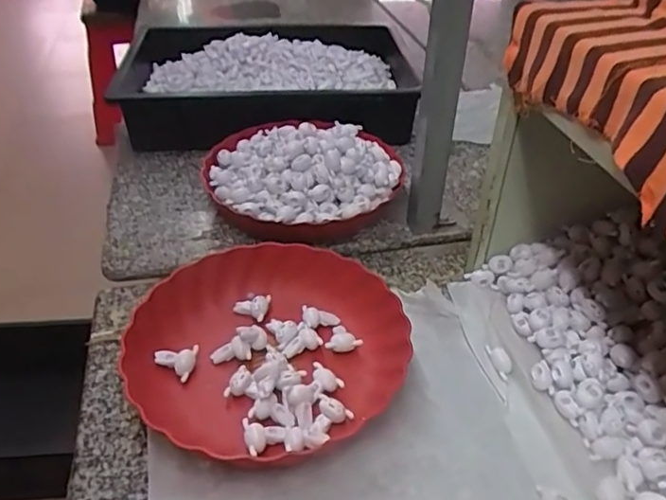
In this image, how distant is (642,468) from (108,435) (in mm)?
416

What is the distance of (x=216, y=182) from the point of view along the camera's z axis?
2.302 ft

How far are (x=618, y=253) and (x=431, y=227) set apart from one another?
8.21 inches

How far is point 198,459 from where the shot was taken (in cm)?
44.9

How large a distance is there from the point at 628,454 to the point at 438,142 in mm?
343

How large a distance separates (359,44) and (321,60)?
5.37 inches

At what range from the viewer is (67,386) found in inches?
56.41

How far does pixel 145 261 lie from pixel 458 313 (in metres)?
0.35

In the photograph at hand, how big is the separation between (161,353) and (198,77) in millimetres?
597

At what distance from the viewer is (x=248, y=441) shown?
44.7cm

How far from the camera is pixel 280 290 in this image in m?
0.60

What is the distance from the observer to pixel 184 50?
104.3cm

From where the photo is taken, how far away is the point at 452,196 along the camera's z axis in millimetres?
760

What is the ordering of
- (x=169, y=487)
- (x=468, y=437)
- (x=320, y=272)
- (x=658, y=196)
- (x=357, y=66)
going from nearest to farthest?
(x=658, y=196), (x=169, y=487), (x=468, y=437), (x=320, y=272), (x=357, y=66)

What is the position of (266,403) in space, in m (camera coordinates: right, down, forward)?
(-0.056, 0.128, 0.472)

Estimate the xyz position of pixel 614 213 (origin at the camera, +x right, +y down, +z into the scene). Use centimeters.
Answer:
(28.4, -3.7, 57.8)

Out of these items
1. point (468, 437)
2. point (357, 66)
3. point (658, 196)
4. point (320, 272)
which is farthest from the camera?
point (357, 66)

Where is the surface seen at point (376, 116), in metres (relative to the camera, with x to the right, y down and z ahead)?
(0.058, -0.182, 0.771)

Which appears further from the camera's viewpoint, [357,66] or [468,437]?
[357,66]

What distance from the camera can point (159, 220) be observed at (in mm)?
715

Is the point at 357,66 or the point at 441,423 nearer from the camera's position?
the point at 441,423

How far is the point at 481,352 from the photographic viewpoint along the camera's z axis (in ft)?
1.75
